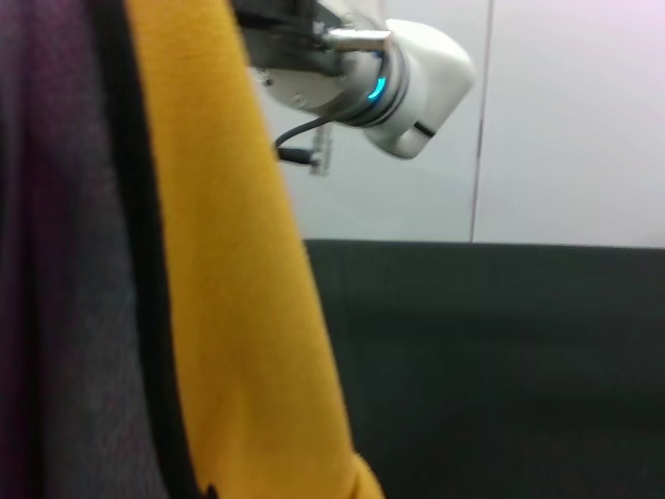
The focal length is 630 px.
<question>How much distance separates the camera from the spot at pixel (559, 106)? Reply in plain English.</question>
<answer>Roughly 72.8 cm from the viewpoint.</answer>
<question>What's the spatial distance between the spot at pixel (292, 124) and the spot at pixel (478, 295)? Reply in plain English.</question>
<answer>Somewhere around 29.4 cm.</answer>
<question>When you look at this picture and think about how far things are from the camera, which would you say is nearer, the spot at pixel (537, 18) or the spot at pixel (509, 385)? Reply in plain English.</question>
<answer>The spot at pixel (509, 385), by the look of it.</answer>
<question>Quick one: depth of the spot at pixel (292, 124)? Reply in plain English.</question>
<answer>It's about 73.0 cm away.</answer>
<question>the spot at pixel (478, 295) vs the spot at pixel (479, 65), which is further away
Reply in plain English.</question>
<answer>The spot at pixel (479, 65) is farther.</answer>
